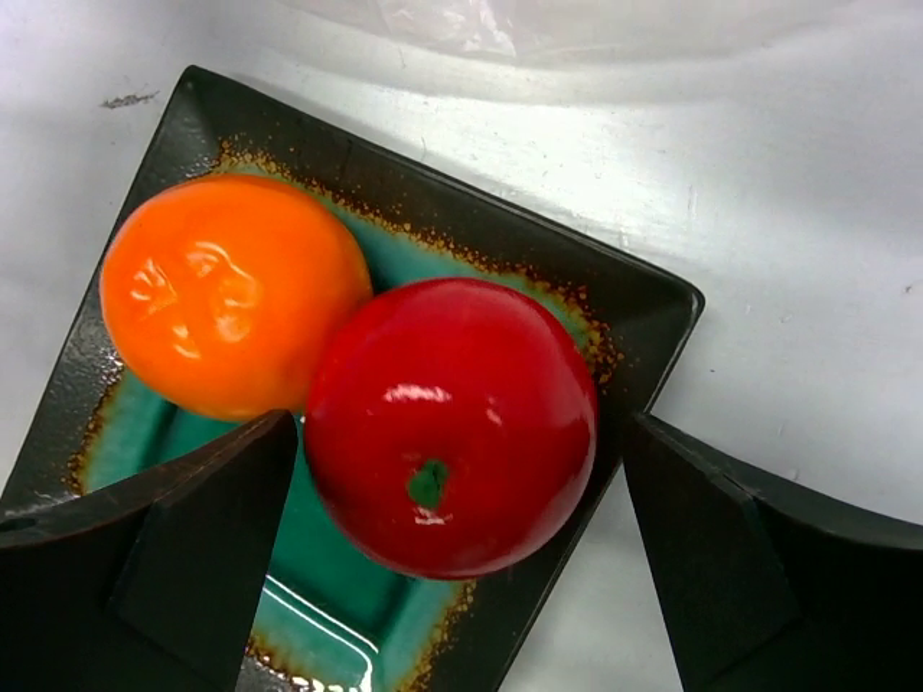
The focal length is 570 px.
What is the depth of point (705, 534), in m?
0.096
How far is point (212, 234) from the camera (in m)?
0.157
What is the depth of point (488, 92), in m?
0.196
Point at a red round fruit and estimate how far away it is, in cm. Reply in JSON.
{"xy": [450, 426], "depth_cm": 12.7}
